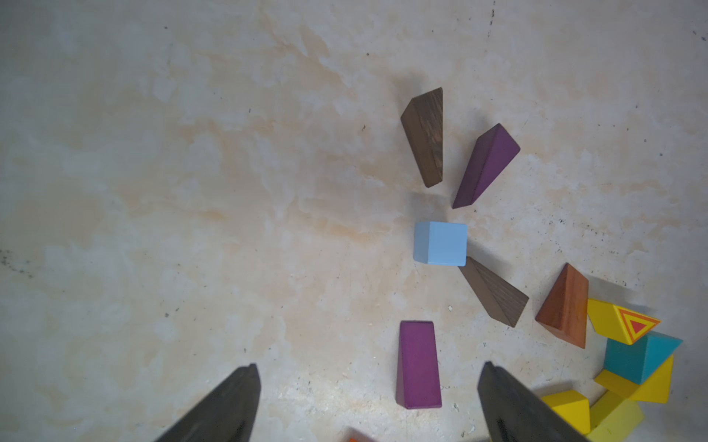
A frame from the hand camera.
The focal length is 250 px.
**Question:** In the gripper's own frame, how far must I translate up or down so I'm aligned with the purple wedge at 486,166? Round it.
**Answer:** 5cm up

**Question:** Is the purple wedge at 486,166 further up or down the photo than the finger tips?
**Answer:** up

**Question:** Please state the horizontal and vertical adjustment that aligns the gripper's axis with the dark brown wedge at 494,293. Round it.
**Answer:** 10cm right / 3cm down

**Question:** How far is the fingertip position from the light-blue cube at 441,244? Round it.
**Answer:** approximately 11cm

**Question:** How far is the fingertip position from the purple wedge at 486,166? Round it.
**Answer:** approximately 16cm

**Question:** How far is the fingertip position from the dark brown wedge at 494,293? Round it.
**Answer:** approximately 13cm

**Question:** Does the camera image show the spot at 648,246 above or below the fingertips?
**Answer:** above

